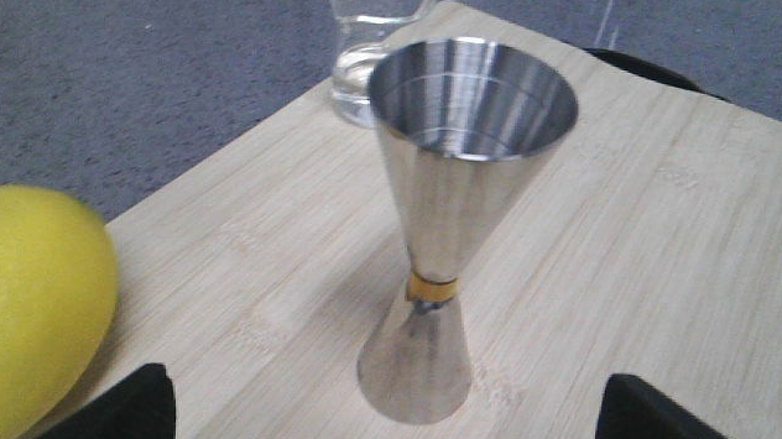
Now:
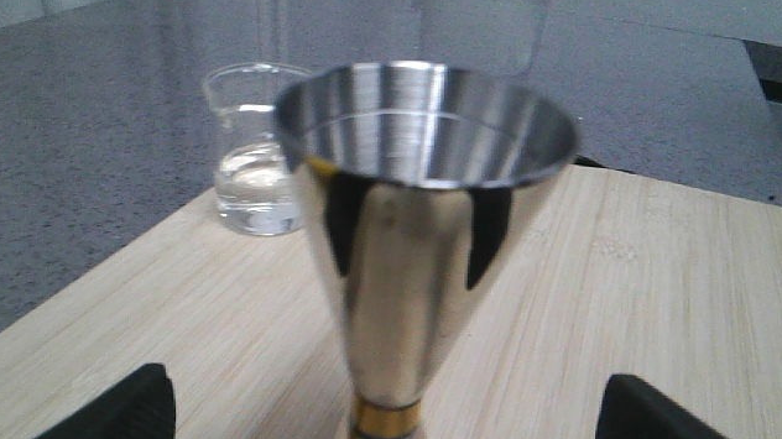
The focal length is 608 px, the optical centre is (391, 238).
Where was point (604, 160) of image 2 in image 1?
[706, 80]
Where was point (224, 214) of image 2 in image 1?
[337, 103]
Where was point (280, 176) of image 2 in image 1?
hidden
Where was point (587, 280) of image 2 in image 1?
[642, 201]
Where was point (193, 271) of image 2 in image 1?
[309, 151]
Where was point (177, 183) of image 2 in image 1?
[301, 66]
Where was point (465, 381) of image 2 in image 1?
[510, 271]
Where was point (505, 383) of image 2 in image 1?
[542, 278]
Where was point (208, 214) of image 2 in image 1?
[324, 102]
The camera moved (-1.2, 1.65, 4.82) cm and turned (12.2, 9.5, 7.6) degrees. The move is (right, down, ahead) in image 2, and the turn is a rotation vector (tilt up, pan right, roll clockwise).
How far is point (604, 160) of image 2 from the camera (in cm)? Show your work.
In image 1: (706, 80)
Lens distortion: small
Corrected for the turn = (706, 80) rotated by (-12.2, -9.5, -7.6) degrees = (566, 189)
Parallax in x = 566 − 604 = -38 px
Pixels from centre = 566 − 391 = 175 px
Depth = (focal length × move right − pixels from centre × move ahead) / parallax = (608 × (-1.2) − 175 × 4.82) / (-38) = (-729.6 − 843.5) / (-38) = -1573.1 / (-38) = 41.4 cm
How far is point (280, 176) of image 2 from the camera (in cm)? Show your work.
In image 1: hidden, so can't triangulate
Depth ≈ 26.1 cm
